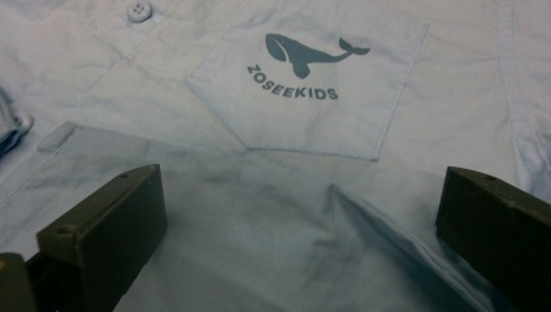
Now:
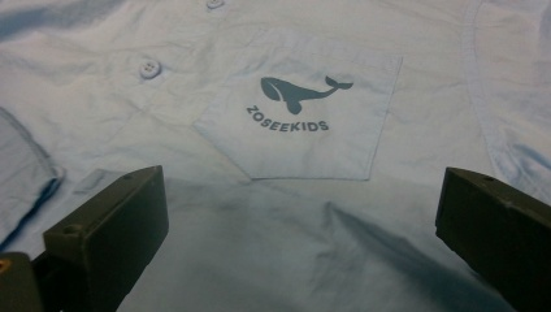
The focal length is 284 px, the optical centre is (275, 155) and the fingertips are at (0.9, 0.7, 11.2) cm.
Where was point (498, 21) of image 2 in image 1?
out of view
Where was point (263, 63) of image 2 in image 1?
[270, 16]
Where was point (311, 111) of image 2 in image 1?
[320, 76]
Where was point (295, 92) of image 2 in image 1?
[304, 54]
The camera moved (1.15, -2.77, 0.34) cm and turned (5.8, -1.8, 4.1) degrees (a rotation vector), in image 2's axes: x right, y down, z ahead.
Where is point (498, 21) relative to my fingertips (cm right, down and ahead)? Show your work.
Same point in image 1: out of view, so can't triangulate
Depth by eye ≈ 17.3 cm
Right of the camera ≈ 13.8 cm
Down from the camera ≈ -8.3 cm
From the fingertips = (right, down, depth) - fingertips = (13.8, -8.3, 17.3) - (0.9, 0.7, 11.2) = (12.9, -9.0, 6.1) cm
Would closing now pinch that exact spot? no
